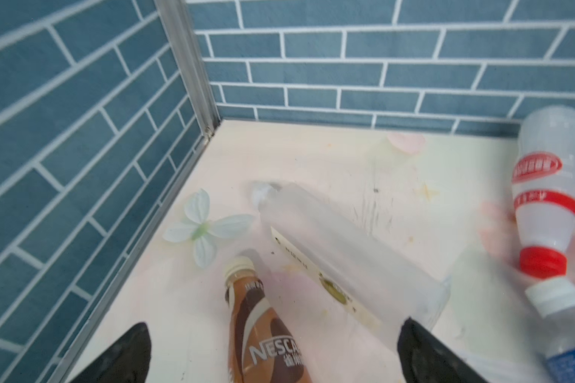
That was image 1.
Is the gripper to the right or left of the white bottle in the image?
left

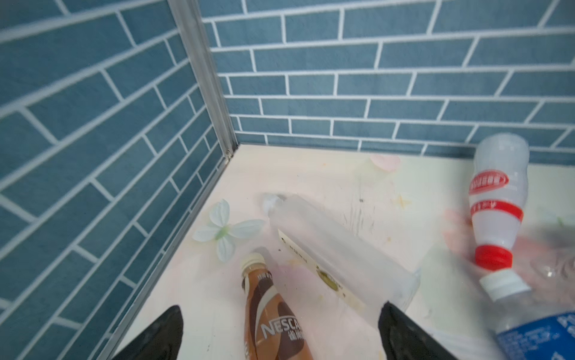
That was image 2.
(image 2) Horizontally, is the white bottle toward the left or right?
right

